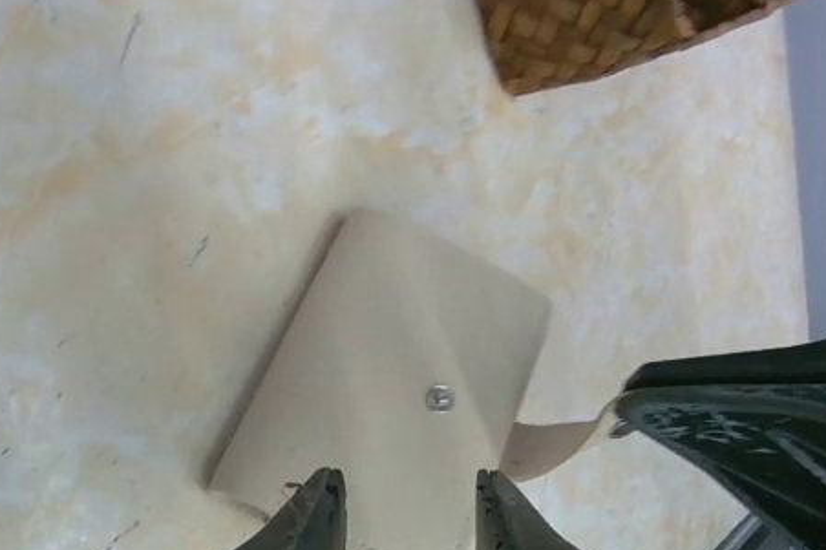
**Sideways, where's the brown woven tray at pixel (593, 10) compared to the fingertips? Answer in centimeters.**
right by 6.8

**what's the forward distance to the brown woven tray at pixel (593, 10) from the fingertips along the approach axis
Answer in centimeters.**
21.6

